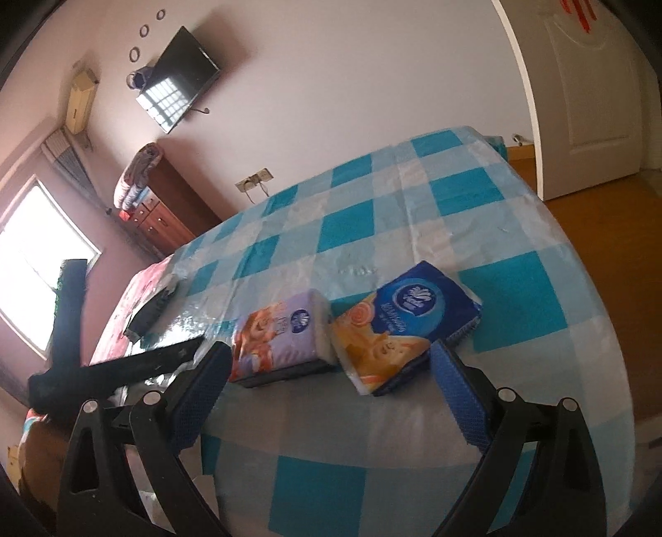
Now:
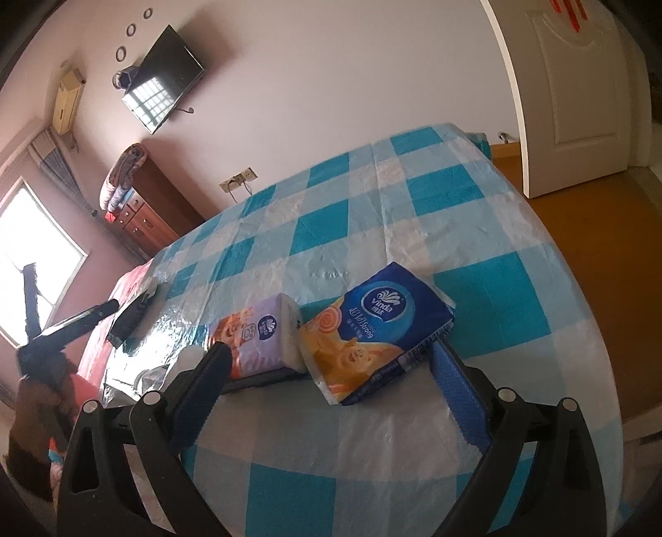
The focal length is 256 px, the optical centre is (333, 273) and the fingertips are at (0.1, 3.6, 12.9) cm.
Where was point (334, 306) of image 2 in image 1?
[366, 302]
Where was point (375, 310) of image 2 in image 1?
[407, 305]
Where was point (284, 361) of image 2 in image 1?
[318, 353]
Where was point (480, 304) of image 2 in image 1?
[503, 300]
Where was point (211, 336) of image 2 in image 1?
[240, 331]
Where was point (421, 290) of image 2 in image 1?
[449, 287]
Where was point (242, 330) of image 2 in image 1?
[273, 324]
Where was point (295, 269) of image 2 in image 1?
[322, 266]
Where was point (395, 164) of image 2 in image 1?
[417, 166]
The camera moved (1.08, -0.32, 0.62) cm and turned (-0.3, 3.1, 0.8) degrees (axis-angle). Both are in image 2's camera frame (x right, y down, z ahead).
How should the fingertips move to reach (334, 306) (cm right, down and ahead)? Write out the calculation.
Same point in image 1: (366, 302)
Lens distortion: small
Without the rotation = (366, 302) rotated by (0.3, -3.1, -0.8) degrees = (352, 300)
Shift in x = 352 - 334 = 18 px
Pixels from centre = 352 - 333 = 19 px
Depth = (focal length · move right - pixels from centre · move ahead) / shift = (256 · 1.08 - 19 · 0.62) / 18 = (276.48 - 11.78) / 18 = 264.7 / 18 = 14.7 cm
Right of the camera = (x - centre x) · depth / focal length = (334 - 333) · 14.7 / 256 = 0.1 cm
Down from the camera = (y - centre y) · depth / focal length = (306 - 273) · 14.7 / 256 = 1.9 cm
From the fingertips = (right, down, depth) - fingertips = (0.1, 1.9, 14.7) - (0.1, 3.6, 12.9) = (0.0, -1.7, 1.8) cm
Is that point where the fingertips would close? no
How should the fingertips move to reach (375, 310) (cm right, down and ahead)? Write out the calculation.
Same point in image 1: (407, 305)
Lens distortion: small
Without the rotation = (407, 305) rotated by (0.3, -3.1, -0.8) degrees = (393, 302)
Shift in x = 393 - 375 = 18 px
Pixels from centre = 393 - 333 = 60 px
Depth = (focal length · move right - pixels from centre · move ahead) / shift = (256 · 1.08 - 60 · 0.62) / 18 = (276.48 - 37.2) / 18 = 239.28 / 18 = 13.3 cm
Right of the camera = (x - centre x) · depth / focal length = (375 - 333) · 13.3 / 256 = 2.2 cm
Down from the camera = (y - centre y) · depth / focal length = (310 - 273) · 13.3 / 256 = 1.9 cm
From the fingertips = (right, down, depth) - fingertips = (2.2, 1.9, 13.3) - (0.1, 3.6, 12.9) = (2.1, -1.7, 0.4) cm
Is that point where the fingertips would close? maybe
